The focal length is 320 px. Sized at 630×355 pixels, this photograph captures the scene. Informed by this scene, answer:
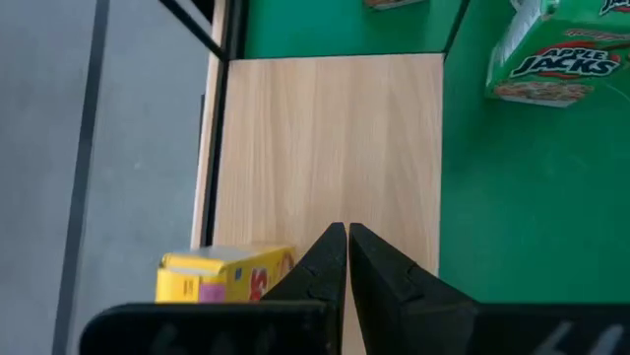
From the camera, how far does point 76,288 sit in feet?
4.255

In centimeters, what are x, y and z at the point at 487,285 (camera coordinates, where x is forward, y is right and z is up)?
(27.9, 15.0, -9.2)

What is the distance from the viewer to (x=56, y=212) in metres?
1.347

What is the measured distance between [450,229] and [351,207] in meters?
0.098

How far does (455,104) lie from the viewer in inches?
11.79

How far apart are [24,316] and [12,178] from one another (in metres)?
0.594

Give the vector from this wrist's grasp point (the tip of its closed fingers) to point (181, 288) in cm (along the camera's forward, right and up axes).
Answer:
(4.7, -7.7, -3.4)

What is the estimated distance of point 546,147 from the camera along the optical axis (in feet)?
0.921

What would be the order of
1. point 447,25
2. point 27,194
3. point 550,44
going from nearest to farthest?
point 550,44, point 447,25, point 27,194

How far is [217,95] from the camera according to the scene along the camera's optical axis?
1.076ft

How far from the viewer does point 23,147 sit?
4.627 feet

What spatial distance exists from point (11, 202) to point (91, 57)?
729 millimetres

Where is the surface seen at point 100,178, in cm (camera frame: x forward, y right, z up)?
(132.2, -90.8, 0.7)

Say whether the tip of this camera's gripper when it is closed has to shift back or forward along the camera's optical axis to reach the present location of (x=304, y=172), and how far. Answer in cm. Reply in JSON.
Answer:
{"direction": "forward", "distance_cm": 16.7}

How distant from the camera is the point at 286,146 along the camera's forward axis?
281 mm

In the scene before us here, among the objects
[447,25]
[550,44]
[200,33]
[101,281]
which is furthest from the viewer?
[101,281]

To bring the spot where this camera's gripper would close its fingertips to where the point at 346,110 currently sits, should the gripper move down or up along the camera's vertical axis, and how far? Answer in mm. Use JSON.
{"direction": "up", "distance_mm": 79}

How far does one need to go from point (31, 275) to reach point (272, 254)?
167.3cm

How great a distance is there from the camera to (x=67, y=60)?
55.72 inches

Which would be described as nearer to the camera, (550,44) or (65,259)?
(550,44)

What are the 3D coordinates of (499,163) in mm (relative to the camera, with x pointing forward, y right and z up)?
(287, 165, 16)

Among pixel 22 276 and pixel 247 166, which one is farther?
pixel 22 276

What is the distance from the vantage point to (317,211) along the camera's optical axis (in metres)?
0.271

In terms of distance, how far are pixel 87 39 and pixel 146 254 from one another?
997 mm

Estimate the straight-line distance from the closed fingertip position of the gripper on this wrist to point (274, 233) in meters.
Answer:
0.176

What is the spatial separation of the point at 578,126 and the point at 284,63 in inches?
10.46

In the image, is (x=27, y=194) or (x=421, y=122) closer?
(x=421, y=122)
